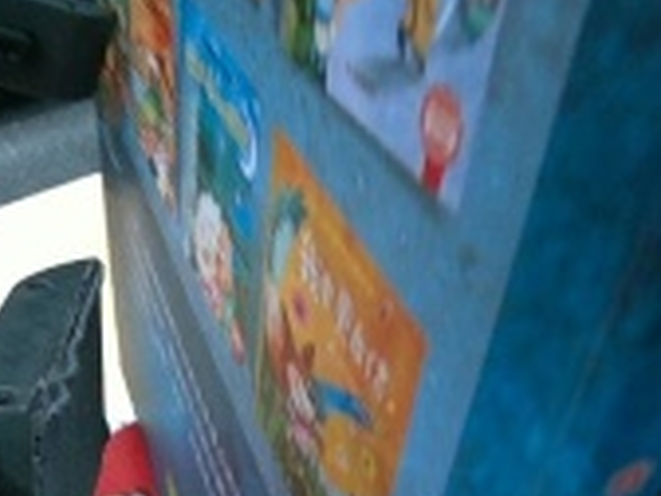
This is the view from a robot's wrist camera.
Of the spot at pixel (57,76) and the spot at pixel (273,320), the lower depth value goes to the spot at pixel (273,320).
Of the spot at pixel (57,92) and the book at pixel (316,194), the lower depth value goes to the book at pixel (316,194).
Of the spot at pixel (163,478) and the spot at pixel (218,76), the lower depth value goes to the spot at pixel (218,76).
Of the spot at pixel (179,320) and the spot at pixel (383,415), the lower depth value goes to the spot at pixel (383,415).
